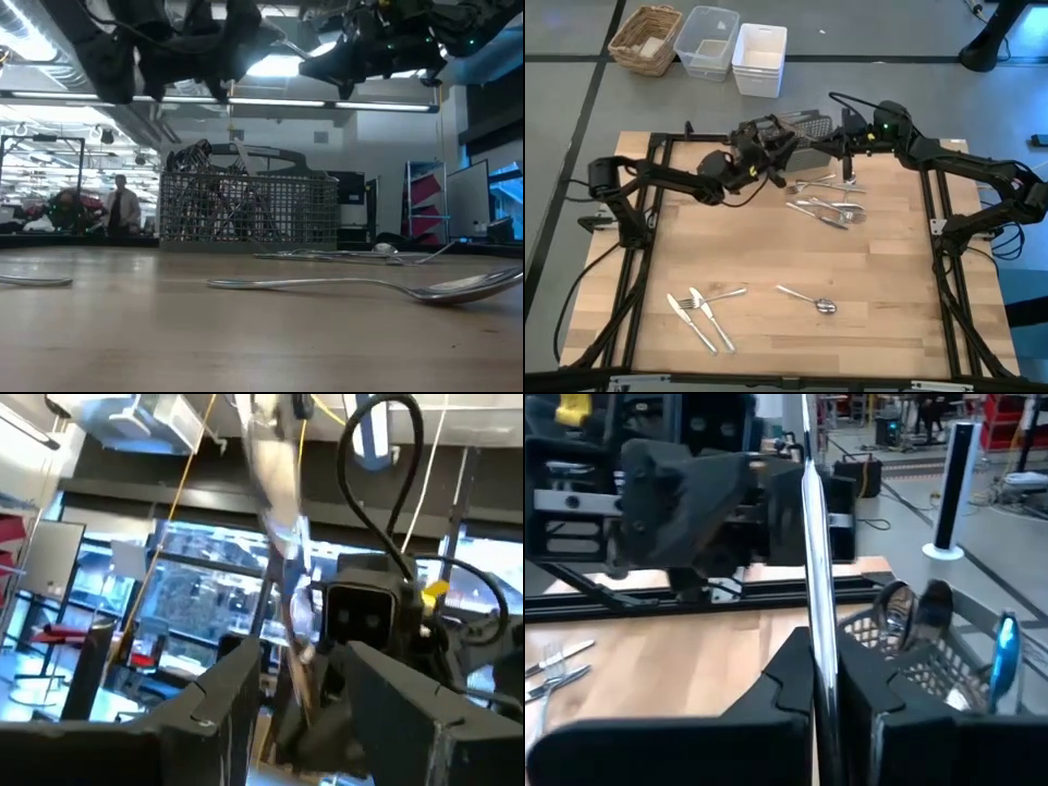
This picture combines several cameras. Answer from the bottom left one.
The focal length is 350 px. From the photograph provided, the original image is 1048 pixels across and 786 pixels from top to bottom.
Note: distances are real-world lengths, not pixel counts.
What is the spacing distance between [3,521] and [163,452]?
167.5cm

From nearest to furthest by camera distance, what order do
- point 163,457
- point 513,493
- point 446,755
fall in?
point 446,755 → point 513,493 → point 163,457

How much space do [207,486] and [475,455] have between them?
101.24 inches

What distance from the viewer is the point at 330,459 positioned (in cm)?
340.1

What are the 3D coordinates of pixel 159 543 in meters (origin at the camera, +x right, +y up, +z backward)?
(-1.128, 0.512, -3.912)

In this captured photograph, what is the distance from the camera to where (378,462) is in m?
2.276

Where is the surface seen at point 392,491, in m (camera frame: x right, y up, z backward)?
(1.142, 0.858, -3.071)

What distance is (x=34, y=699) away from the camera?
298.9 centimetres

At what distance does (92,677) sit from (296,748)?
2005 mm

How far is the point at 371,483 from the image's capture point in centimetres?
313.2

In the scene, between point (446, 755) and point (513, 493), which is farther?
point (513, 493)

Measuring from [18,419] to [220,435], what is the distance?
6.308ft

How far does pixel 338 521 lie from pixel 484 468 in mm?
1310

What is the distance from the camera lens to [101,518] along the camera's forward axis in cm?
420.4

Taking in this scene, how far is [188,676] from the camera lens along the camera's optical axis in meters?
2.011

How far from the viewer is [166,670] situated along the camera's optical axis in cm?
205.3

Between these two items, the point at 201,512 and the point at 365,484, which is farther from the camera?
the point at 201,512

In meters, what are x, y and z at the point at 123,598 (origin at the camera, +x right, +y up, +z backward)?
(-1.460, -0.087, -3.730)

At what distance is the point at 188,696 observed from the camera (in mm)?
68

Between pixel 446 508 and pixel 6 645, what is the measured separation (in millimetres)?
4482

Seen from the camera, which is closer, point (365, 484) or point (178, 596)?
point (365, 484)

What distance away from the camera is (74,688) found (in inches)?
73.91

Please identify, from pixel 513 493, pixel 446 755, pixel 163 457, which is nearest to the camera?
pixel 446 755
